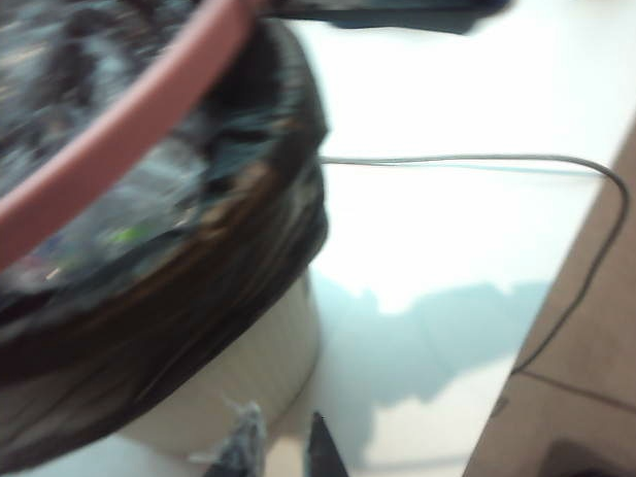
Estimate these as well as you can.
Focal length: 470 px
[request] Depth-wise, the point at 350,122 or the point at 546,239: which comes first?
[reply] That's the point at 546,239.
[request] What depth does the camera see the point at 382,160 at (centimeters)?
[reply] Around 53.1cm.
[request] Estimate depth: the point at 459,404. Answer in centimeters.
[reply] Close to 36.5cm.
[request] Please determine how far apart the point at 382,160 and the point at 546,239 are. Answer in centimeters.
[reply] Roughly 19.2cm in a straight line.
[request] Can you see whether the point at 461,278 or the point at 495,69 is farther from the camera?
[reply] The farther one is the point at 495,69.
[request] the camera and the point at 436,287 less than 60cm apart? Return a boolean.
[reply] true
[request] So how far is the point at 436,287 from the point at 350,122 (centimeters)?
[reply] About 25.0cm, straight-line.
